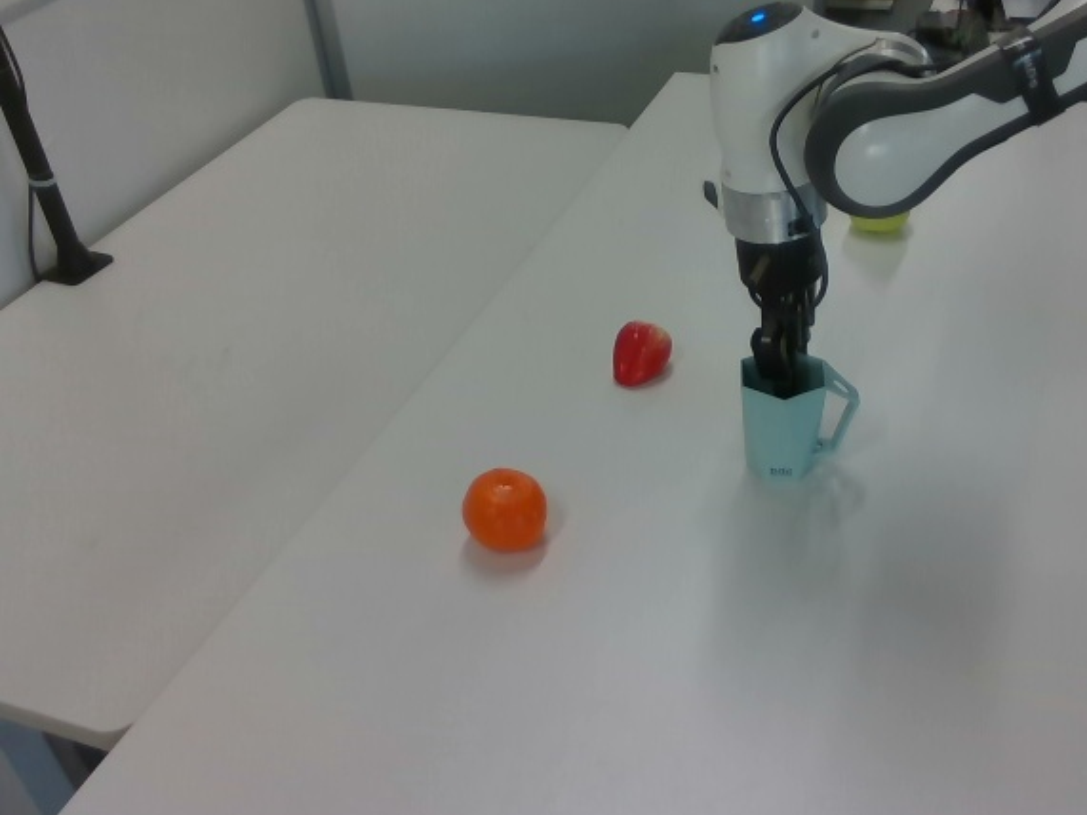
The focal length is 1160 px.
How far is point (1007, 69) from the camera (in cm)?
78.7
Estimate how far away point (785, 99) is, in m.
0.896
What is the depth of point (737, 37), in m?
0.884
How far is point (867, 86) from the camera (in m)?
0.825
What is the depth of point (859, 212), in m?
0.862
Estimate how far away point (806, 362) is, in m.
1.099
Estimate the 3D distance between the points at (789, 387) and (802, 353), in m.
0.047
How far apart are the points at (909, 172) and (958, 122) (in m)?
0.046
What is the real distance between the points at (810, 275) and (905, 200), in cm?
16.6
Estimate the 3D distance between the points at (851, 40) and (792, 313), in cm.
24.4
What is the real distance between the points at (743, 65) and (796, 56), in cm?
4.1
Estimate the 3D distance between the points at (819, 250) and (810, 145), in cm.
16.7
